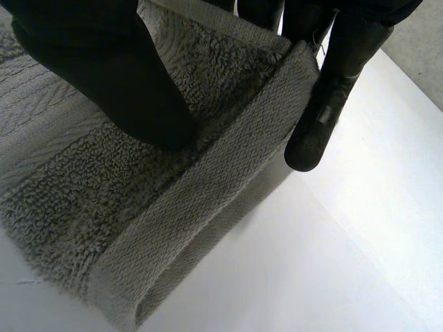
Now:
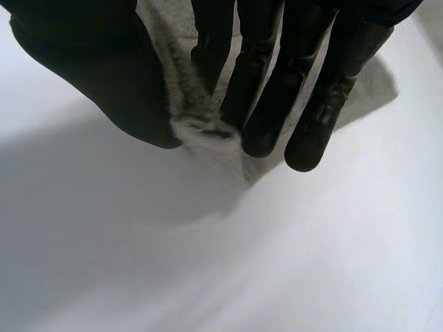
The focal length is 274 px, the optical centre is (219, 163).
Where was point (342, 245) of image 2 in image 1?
[349, 221]
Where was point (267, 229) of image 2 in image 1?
[274, 217]
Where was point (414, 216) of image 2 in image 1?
[403, 183]
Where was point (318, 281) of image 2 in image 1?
[339, 261]
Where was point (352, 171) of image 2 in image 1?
[337, 150]
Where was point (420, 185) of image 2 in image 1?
[398, 154]
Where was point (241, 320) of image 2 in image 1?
[275, 318]
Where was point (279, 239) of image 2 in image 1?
[289, 225]
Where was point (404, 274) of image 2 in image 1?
[413, 240]
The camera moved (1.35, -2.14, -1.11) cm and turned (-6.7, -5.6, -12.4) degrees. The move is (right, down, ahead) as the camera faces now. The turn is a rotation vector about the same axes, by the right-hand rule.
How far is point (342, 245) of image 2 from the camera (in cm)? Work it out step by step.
Same point in image 1: (349, 221)
Lens distortion: small
With the camera's turn undone = (349, 221) rotated by (6.7, 5.6, 12.4) degrees = (367, 220)
Disparity in x = 367 - 342 = 25 px
Pixels from centre = 367 - 219 = 148 px
Depth = (focal length × move right - pixels from centre × move ahead) / disparity = (274 × 1.35 - 148 × (-1.11)) / 25 = (369.9 - (-164.28)) / 25 = 534.18 / 25 = 21.4 cm
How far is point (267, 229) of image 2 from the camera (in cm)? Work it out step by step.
Same point in image 1: (274, 217)
Lens distortion: small
With the camera's turn undone = (274, 217) rotated by (6.7, 5.6, 12.4) degrees = (291, 199)
Disparity in y = 199 - 229 = -30 px
Pixels from centre = 199 - 163 = 36 px
Depth = (focal length × move down - pixels from centre × move ahead) / disparity = (274 × (-2.14) - 36 × (-1.11)) / (-30) = (-586.36 - (-39.96)) / (-30) = -546.4 / (-30) = 18.2 cm
